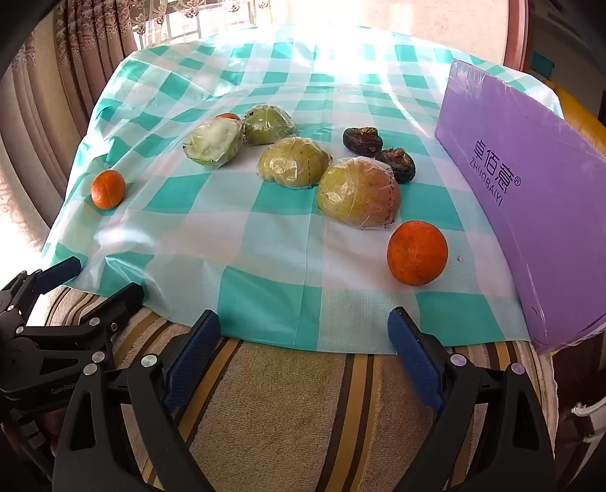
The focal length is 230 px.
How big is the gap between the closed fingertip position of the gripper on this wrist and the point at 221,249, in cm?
7.0

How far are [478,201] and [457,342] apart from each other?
148 millimetres

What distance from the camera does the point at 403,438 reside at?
6.7 cm

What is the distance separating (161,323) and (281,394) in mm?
82

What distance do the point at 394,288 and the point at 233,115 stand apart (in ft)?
0.815

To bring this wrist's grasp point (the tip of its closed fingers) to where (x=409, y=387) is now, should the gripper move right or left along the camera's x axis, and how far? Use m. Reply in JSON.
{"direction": "right", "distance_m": 0.047}

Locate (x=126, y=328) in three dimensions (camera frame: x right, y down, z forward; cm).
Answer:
(-11.0, 4.7, 10.7)

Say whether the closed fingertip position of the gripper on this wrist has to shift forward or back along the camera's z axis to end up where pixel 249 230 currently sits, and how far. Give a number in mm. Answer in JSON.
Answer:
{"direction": "forward", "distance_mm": 32}

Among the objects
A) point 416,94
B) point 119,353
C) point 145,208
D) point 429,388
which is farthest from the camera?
point 416,94

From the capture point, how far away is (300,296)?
0.126m

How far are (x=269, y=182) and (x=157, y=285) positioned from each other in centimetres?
12.3

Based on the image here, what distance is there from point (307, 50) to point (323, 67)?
0.235ft

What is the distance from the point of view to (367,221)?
151 mm

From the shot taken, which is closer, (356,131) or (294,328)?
(294,328)

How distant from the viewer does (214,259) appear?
0.133 meters

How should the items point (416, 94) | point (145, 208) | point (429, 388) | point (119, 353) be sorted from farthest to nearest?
point (416, 94) → point (145, 208) → point (119, 353) → point (429, 388)

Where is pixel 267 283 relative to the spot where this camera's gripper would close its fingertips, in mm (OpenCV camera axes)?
(-22, -19, 1)

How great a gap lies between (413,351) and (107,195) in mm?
286

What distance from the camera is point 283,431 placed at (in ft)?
0.235

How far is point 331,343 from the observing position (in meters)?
0.107

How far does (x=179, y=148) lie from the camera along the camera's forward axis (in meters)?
0.254

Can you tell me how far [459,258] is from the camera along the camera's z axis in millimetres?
140

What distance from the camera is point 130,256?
0.136 metres

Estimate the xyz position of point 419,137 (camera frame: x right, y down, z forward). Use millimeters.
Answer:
(150, -149, 252)

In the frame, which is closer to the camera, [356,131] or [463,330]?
[463,330]

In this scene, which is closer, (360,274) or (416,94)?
(360,274)

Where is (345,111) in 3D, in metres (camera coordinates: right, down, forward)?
(0.061, -0.207, 0.299)
